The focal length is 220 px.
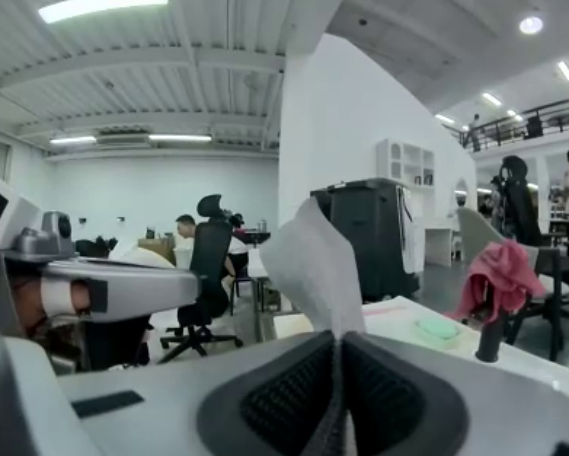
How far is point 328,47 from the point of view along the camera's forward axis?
8.537 feet

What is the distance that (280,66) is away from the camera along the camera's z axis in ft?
6.981

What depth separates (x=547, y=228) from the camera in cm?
255.0

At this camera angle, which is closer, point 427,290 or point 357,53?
point 427,290

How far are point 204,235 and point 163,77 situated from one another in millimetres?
2388

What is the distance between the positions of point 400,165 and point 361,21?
4314 millimetres

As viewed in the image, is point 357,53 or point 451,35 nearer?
point 357,53

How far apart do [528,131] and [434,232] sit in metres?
4.704

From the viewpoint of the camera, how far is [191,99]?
3153mm

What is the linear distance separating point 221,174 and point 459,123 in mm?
7528

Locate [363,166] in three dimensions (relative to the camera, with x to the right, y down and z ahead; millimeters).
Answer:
(1040, -840, 2761)

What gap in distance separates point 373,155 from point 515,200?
7.114 ft

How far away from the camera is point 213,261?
1.584m

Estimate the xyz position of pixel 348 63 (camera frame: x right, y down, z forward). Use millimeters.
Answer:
(823, -2463, 2691)

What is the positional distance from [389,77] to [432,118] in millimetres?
1095

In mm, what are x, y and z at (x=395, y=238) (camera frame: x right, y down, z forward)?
(841, 83, 1528)

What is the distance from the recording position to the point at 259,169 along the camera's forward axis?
487.6cm

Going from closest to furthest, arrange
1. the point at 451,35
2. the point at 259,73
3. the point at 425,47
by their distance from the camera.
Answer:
the point at 259,73 < the point at 451,35 < the point at 425,47

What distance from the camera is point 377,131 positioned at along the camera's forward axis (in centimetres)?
279.9

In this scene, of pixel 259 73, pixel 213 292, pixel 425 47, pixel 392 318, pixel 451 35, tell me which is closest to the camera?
pixel 392 318

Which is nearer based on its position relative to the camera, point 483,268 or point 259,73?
point 483,268

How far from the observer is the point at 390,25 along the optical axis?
3918mm

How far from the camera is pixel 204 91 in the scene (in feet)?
9.583
